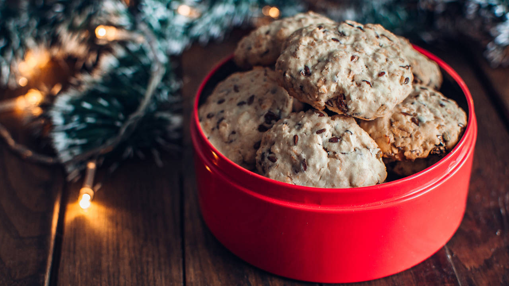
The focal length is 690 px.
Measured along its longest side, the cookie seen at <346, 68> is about 87 millimetres.
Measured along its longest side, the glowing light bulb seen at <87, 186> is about 39 millimetres.
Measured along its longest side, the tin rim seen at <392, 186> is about 180 millimetres.
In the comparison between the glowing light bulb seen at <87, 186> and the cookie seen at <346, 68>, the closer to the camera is the cookie.
